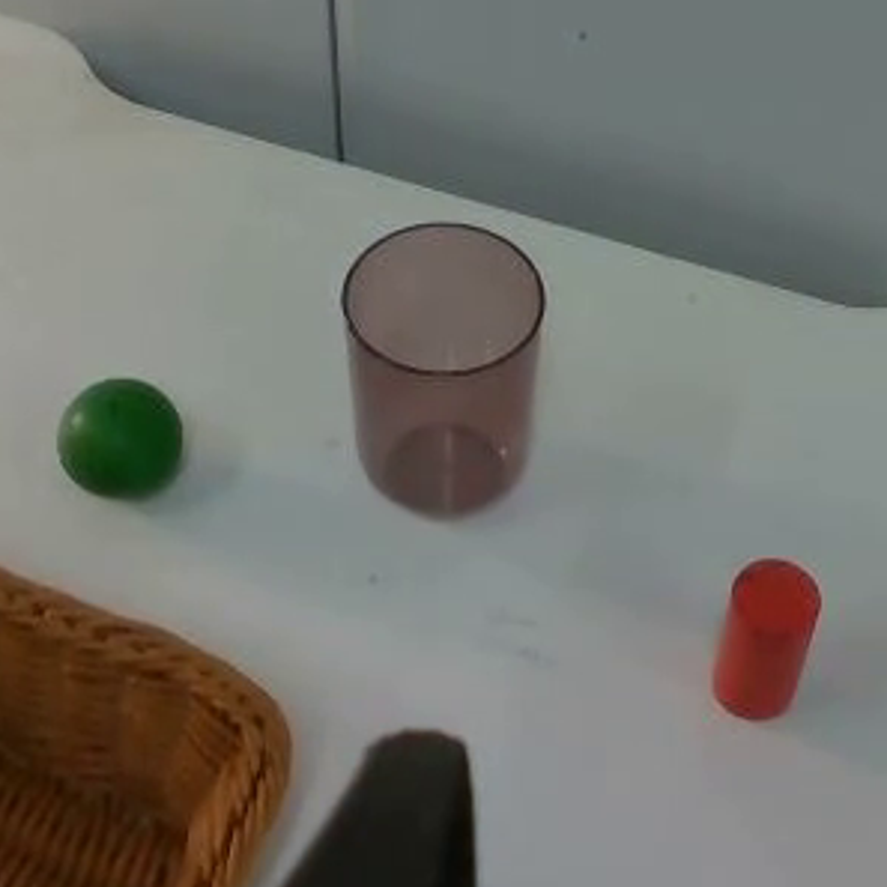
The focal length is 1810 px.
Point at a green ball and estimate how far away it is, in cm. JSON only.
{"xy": [123, 437], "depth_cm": 65.4}
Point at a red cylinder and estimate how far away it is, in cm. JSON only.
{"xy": [775, 592], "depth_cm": 59.7}
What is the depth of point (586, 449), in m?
0.708
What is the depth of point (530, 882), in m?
0.591
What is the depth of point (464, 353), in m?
0.671
